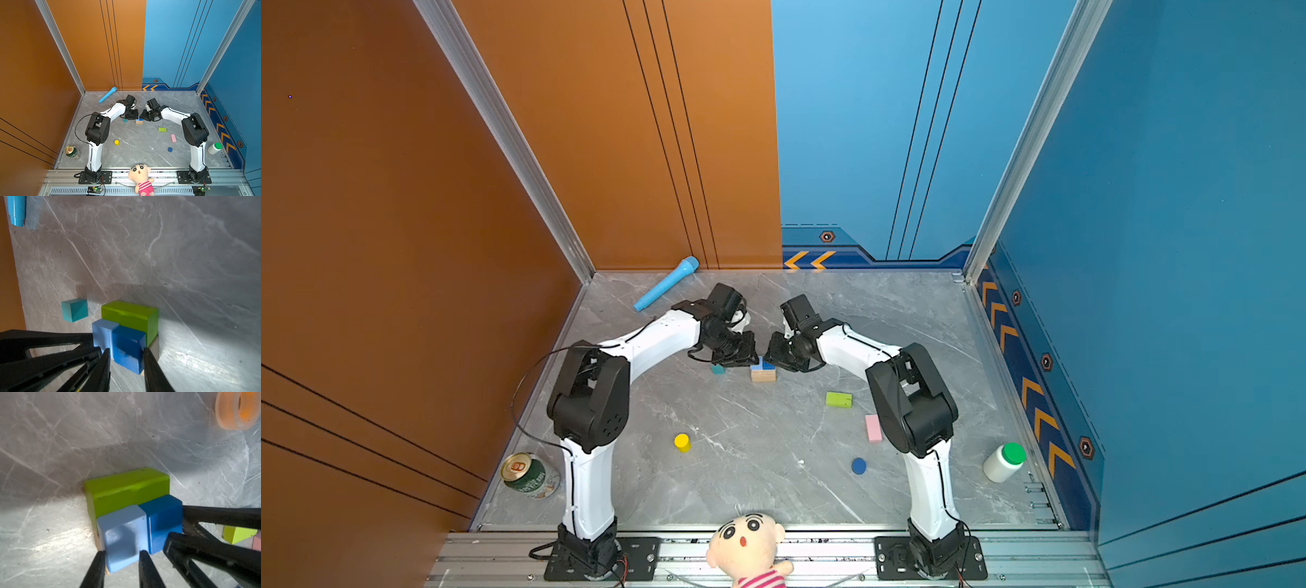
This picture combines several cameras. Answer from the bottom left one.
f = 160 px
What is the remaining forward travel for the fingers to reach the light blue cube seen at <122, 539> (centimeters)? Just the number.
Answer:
0.5
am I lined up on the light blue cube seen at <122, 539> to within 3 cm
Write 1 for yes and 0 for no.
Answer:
1
